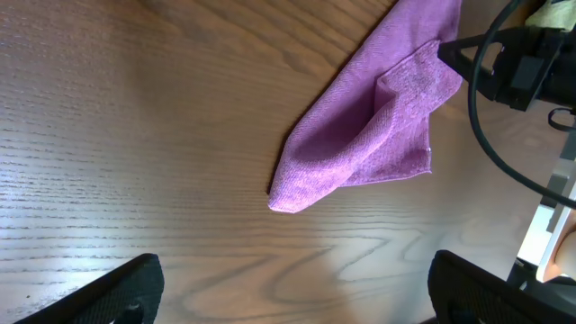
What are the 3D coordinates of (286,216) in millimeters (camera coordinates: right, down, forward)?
(-4, 54, 295)

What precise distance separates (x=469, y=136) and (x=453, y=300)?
1.452 ft

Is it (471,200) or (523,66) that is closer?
(523,66)

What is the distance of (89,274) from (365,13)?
12.37 inches

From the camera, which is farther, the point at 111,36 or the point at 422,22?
the point at 422,22

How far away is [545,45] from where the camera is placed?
0.23 m

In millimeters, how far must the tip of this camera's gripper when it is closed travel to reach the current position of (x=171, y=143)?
152

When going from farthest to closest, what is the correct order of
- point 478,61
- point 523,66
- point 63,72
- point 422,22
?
1. point 422,22
2. point 478,61
3. point 523,66
4. point 63,72

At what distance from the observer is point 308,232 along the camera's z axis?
1.048 feet

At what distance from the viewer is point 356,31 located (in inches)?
10.73

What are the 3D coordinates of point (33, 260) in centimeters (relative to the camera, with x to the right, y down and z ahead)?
(-16.6, 6.3, 18.7)

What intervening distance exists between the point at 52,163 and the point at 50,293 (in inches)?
3.69

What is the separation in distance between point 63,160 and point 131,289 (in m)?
0.14

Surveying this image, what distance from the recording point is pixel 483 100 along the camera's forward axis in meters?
0.44

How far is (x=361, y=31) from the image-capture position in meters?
0.28

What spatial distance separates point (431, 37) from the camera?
0.32m

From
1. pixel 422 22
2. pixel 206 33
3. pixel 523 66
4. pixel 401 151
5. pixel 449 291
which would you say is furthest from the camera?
pixel 401 151

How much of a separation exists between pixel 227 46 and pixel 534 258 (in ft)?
4.21

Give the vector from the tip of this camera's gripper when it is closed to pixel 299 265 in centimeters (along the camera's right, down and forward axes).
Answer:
(1.1, 8.1, 23.2)

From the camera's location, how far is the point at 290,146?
26.3 cm

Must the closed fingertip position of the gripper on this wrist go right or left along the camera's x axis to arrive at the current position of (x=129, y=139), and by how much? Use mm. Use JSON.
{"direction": "left", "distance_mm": 108}

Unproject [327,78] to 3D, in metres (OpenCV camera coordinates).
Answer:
(0.034, -0.078, 0.271)

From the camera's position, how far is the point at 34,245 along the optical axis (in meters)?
0.18

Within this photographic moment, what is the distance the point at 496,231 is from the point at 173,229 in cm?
70.9

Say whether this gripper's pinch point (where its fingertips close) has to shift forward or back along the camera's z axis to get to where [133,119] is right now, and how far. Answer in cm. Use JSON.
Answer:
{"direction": "forward", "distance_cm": 9.9}

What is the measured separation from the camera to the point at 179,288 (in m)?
0.25

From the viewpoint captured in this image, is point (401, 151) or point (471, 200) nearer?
point (401, 151)
